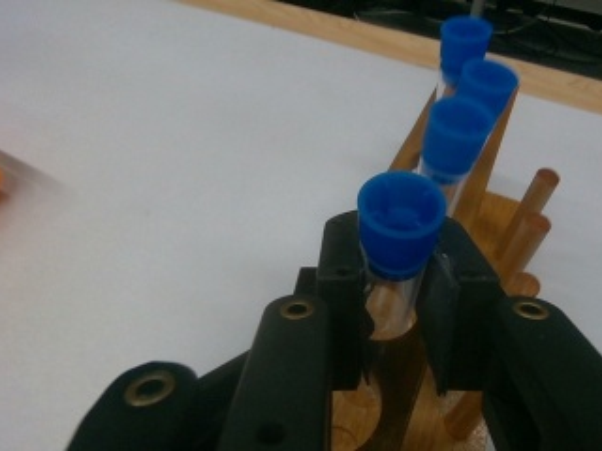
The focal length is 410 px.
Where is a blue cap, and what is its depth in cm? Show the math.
Pixel: (467, 31)
Opposite edges: (441, 49), (486, 49)
Span in the image = 486 - 441 = 45 px
Actual span: about 1.5 cm
Distance = focal length * actual span / span in the image = 410 * 1.5 / 45 = 13.7 cm
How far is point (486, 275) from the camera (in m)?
0.07
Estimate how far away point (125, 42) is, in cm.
38.3
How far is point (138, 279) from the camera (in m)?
0.21
